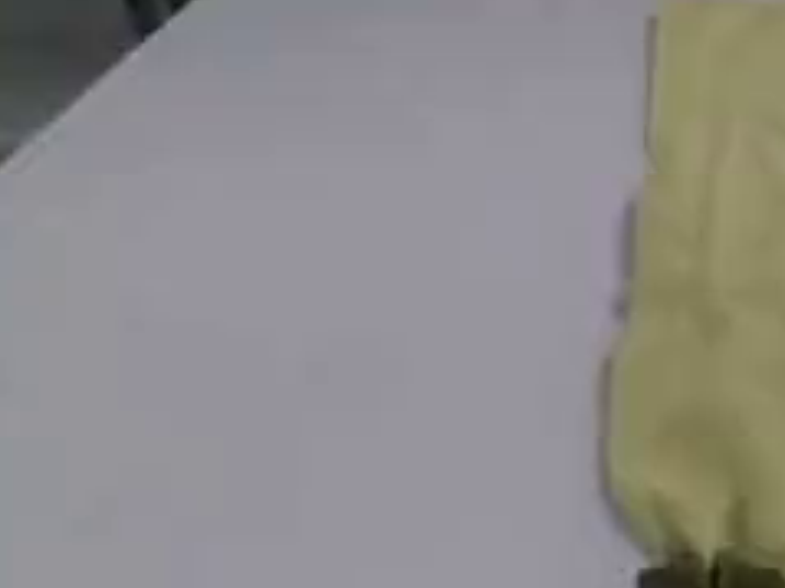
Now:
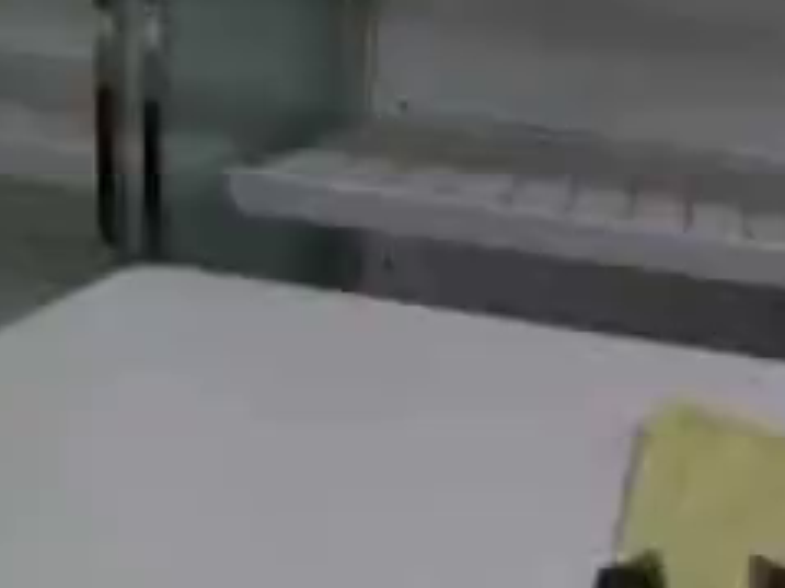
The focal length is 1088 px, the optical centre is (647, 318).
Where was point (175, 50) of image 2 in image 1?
out of view
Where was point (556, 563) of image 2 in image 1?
[617, 103]
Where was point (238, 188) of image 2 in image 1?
out of view
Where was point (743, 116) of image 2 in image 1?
out of view
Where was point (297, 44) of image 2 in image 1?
out of view
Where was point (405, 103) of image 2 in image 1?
out of view
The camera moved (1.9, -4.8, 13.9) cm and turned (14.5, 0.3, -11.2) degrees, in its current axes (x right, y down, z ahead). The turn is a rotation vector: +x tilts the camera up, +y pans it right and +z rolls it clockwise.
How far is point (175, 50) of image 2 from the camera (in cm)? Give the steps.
Match in image 1: out of view, so can't triangulate
Depth by eye ≈ 87.9 cm
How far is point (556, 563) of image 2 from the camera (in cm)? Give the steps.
Match in image 1: (617, 103)
Lens distortion: small
Without the rotation = (617, 103) rotated by (-14.5, -0.3, 11.2) degrees = (627, 377)
Disparity in y = 377 − 563 = -186 px
Pixels from centre = 377 − 318 = 59 px
Depth = (focal length × move down − pixels from centre × move ahead) ÷ disparity = (1088 × (-4.8) − 59 × 13.9) ÷ (-186) = (-5222.4 − 820.1) ÷ (-186) = -6042.5 ÷ (-186) = 32.5 cm
